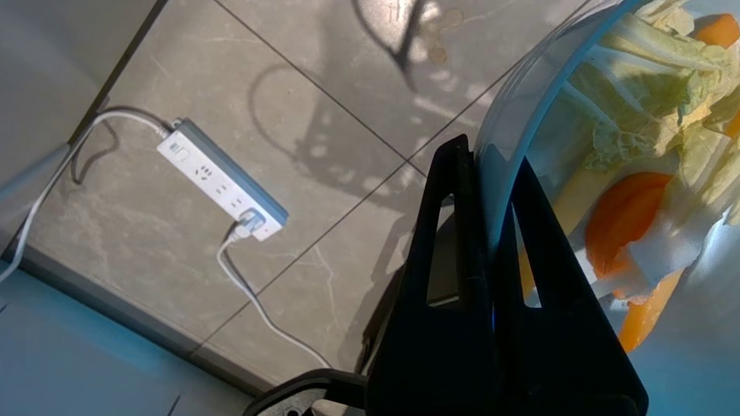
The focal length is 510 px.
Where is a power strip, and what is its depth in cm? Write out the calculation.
Pixel: (188, 148)
Edges: (172, 133), (278, 229)
Size in the image = √((278 − 172)² + (229 − 133)²) = 143 px
True size ≈ 20.7 cm
Depth = focal length × true size ÷ size in the image = 510 × 20.7 ÷ 143 = 73.8 cm
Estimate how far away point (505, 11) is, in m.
0.619
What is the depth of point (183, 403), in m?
0.986
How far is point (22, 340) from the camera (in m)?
0.833
